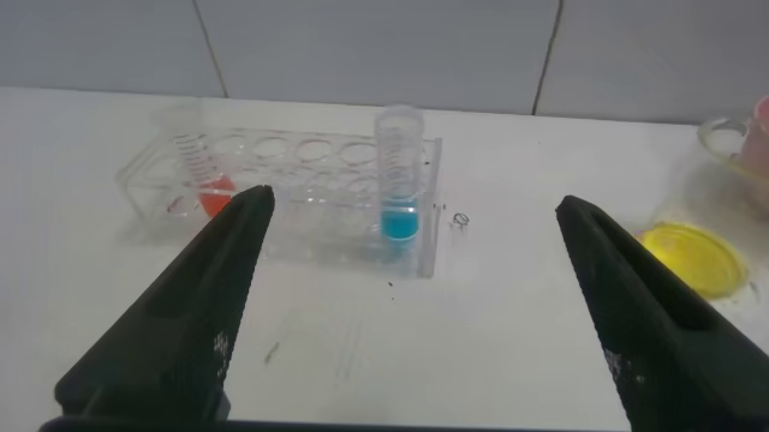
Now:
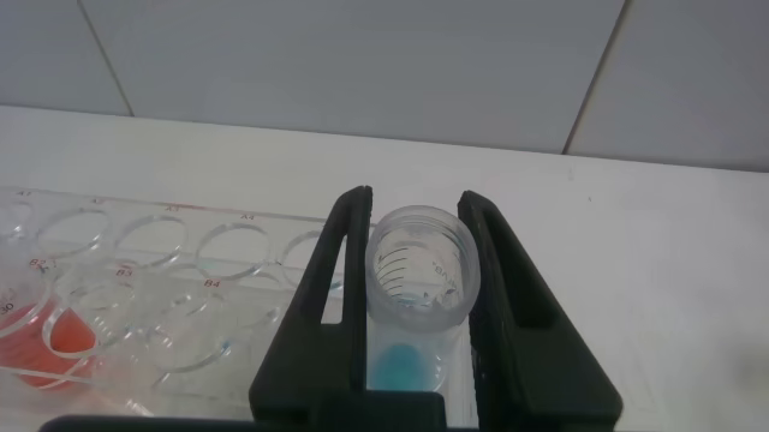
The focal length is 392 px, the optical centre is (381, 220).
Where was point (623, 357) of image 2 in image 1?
[549, 227]
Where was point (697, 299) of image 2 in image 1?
[609, 199]
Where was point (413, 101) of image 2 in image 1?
[428, 80]
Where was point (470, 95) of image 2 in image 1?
[467, 74]
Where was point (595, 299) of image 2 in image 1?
[539, 199]
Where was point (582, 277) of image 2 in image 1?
[533, 188]
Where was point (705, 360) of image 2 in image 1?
hidden
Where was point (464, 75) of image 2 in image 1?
[462, 60]
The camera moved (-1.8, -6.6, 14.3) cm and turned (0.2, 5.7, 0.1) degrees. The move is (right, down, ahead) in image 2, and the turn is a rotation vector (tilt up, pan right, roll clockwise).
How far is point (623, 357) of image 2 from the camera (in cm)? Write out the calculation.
Match in image 1: (549, 227)
Lens distortion: small
Without the rotation = (549, 227) rotated by (-0.2, -5.7, -0.1) degrees = (505, 228)
Shift in y = 228 - 357 = -129 px
Pixels from centre = 228 - 220 = 8 px
Depth = (focal length * move down - pixels from centre * move ahead) / shift = (392 * (-6.6) - 8 * 14.3) / (-129) = (-2587.2 - 114.4) / (-129) = -2701.6 / (-129) = 20.9 cm
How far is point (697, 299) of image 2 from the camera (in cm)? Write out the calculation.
Match in image 1: (609, 199)
Lens distortion: small
Without the rotation = (609, 199) rotated by (-0.2, -5.7, -0.1) degrees = (559, 201)
Shift in x = 559 - 697 = -138 px
Pixels from centre = 559 - 381 = 178 px
Depth = (focal length * move right - pixels from centre * move ahead) / shift = (392 * (-1.8) - 178 * 14.3) / (-138) = (-705.6 - 2545.4) / (-138) = -3251 / (-138) = 23.6 cm
